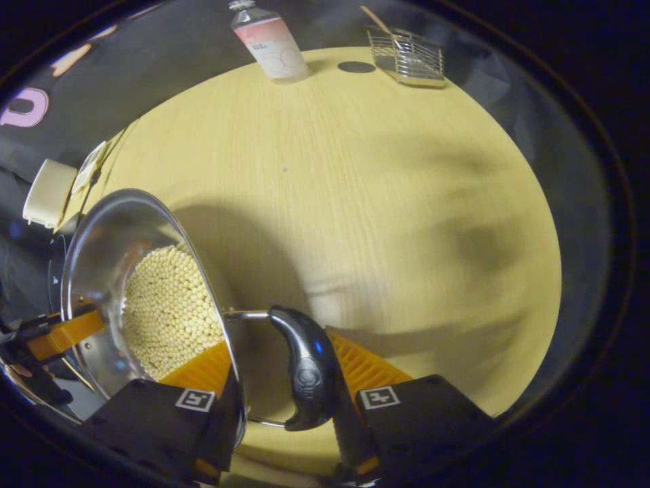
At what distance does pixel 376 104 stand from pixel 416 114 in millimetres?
46

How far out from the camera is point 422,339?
13.9 centimetres

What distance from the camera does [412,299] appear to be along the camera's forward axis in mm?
148

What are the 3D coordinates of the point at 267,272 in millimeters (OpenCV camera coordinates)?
(-45, 26, 168)

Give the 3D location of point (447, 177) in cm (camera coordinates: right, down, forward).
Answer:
(11.2, -6.6, 16.4)

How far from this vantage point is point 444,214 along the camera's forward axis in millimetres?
158

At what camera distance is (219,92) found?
0.25 m

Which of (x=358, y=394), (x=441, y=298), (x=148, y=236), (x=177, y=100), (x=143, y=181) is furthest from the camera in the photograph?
(x=177, y=100)

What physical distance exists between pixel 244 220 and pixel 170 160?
0.18 m

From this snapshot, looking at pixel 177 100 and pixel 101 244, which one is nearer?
pixel 101 244

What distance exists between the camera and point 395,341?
142 millimetres

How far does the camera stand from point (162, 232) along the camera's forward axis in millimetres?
166

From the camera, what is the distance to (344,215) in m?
0.17

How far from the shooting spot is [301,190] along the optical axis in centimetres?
18.1

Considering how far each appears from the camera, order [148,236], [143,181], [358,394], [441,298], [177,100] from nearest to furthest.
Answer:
1. [358,394]
2. [441,298]
3. [148,236]
4. [143,181]
5. [177,100]

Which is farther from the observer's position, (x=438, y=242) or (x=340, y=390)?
(x=438, y=242)

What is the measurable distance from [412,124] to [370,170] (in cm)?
8.8

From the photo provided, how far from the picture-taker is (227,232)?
0.18 meters

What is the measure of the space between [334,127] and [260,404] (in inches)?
12.04

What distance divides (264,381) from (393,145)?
0.858 feet

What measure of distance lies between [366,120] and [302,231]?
149mm

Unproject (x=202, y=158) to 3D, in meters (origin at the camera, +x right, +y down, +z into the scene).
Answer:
(-0.142, -0.120, 0.212)
